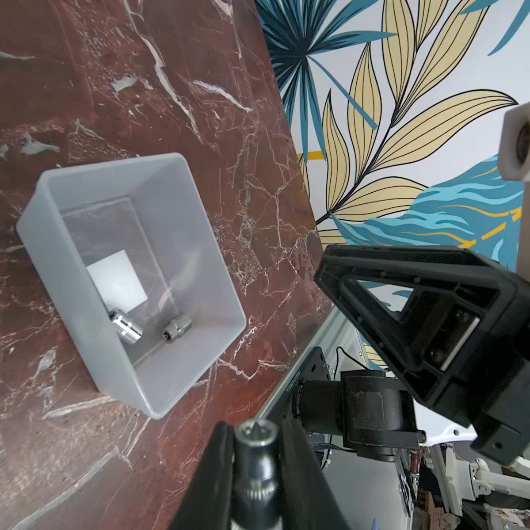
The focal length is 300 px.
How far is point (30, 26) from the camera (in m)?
0.23
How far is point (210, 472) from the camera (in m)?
0.07
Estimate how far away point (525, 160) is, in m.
0.13
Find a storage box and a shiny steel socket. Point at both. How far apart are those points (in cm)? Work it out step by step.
Storage box: at (104, 208), depth: about 24.8 cm
Shiny steel socket: at (131, 332), depth: about 23.0 cm
Gap across the image: about 9.8 cm
Depth gap = 24.8 - 23.0 = 1.8 cm
Straight-line distance = sqrt(gap across the image^2 + depth gap^2) = sqrt(9.8^2 + 1.8^2) = 10.0 cm
